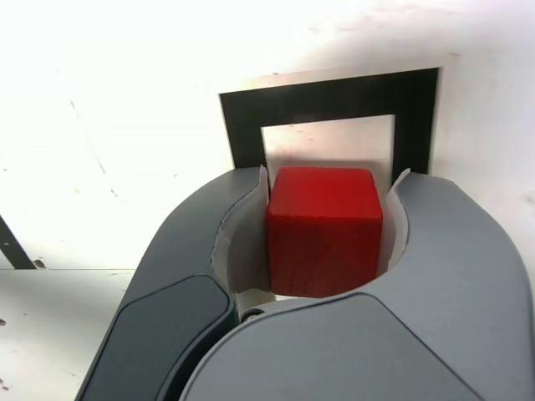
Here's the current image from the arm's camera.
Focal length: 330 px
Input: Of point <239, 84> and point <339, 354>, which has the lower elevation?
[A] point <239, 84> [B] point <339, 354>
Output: A
